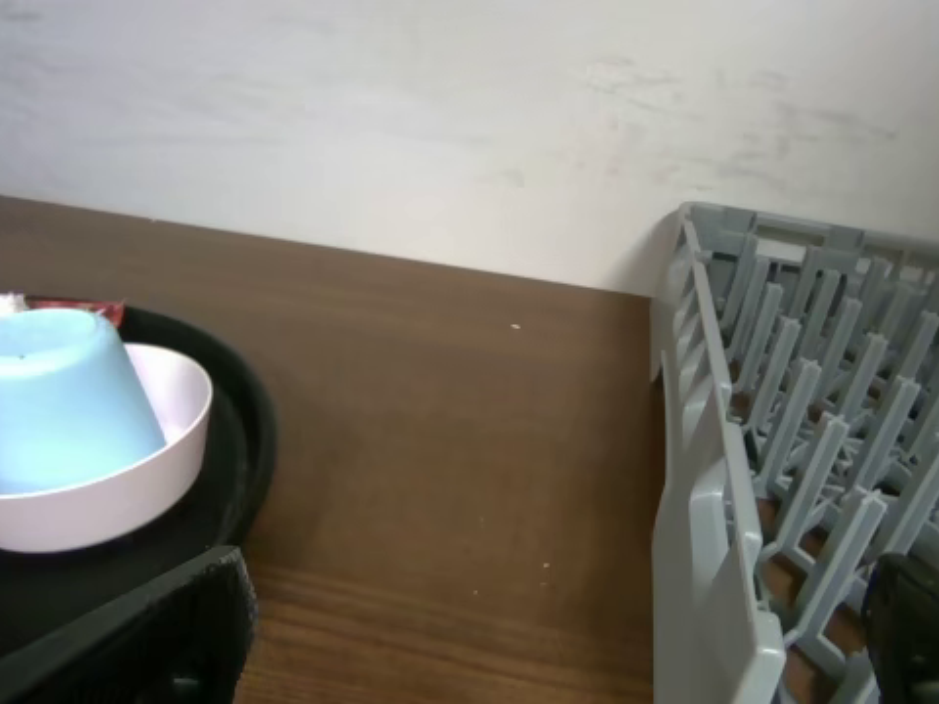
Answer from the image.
Input: If the image is split into two equal columns numbered 0 and 1 from the right, which holds the white bowl near (61, 519), column 0 or column 1?
Output: column 1
Input: When adding a border on one side to centre the blue cup, which side gets the border, left or right?
Output: left
